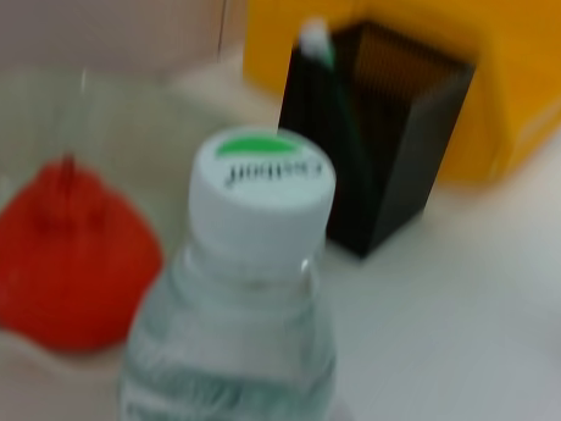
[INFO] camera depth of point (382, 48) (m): 0.418
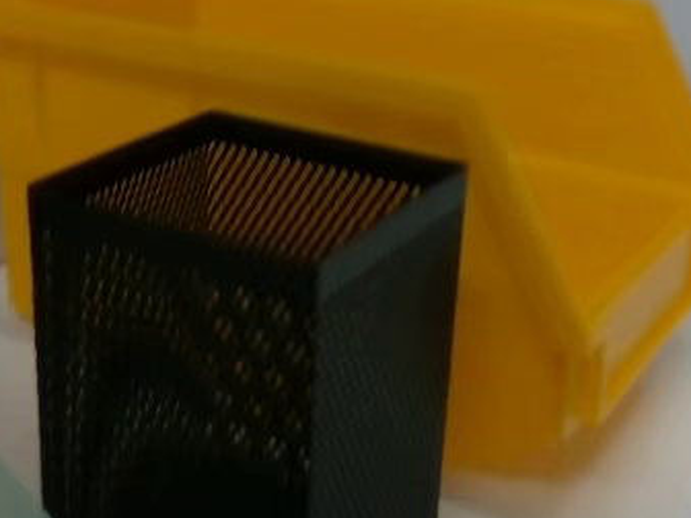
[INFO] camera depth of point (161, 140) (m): 0.296
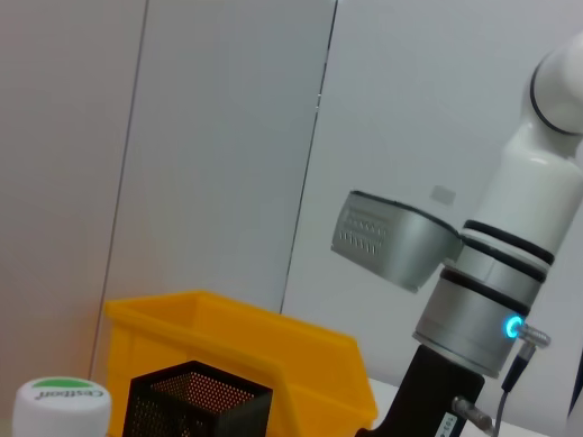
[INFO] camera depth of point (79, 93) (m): 0.547
